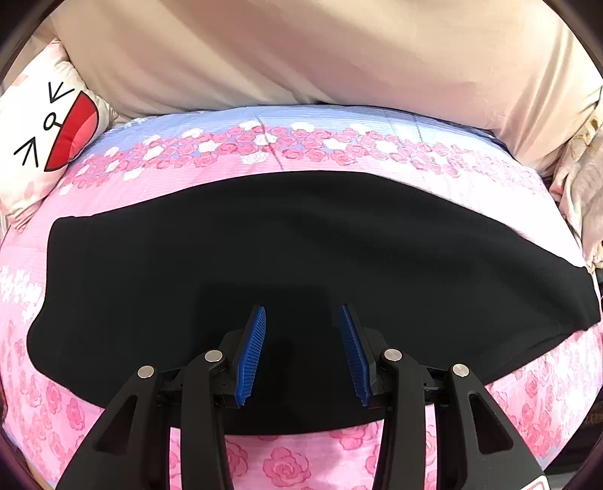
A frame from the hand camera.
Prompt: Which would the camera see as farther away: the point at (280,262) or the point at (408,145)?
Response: the point at (408,145)

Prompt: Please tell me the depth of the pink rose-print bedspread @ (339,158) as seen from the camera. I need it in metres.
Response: 0.305 m

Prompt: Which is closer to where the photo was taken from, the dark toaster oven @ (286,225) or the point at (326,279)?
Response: dark toaster oven not found

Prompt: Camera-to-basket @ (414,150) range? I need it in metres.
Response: not in frame

